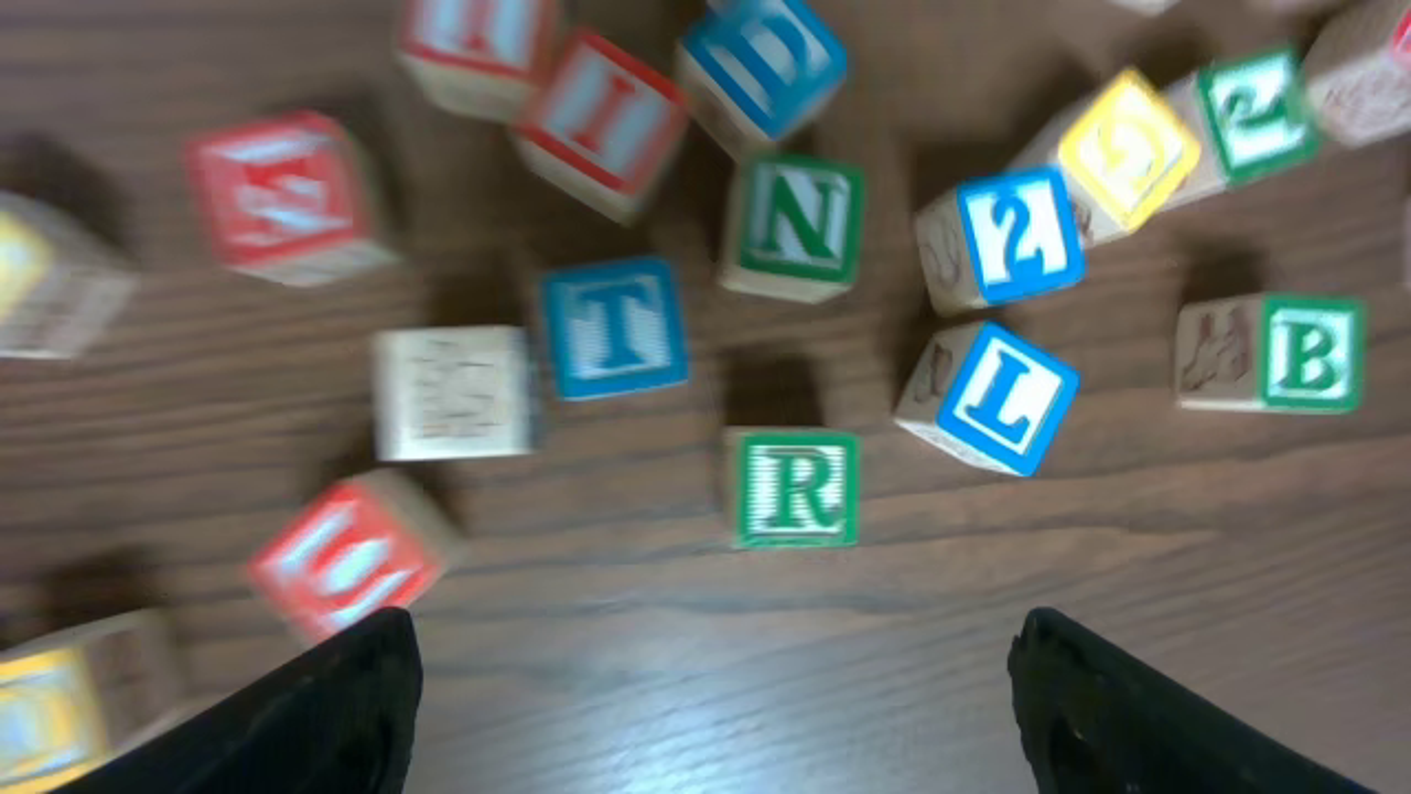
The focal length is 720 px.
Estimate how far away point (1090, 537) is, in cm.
21.6
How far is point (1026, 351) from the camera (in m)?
0.18
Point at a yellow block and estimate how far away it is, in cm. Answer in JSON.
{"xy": [1129, 151], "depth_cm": 18.3}
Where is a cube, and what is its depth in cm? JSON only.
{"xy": [1271, 353], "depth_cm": 18.9}
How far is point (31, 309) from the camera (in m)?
0.16
